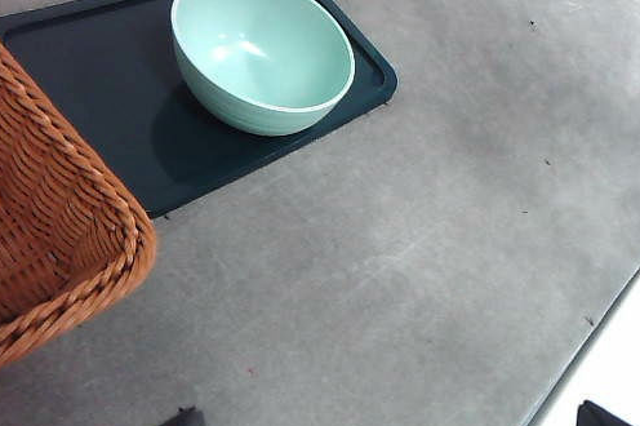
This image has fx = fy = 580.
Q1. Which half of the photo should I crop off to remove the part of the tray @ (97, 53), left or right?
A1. left

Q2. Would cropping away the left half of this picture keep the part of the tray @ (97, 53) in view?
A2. no

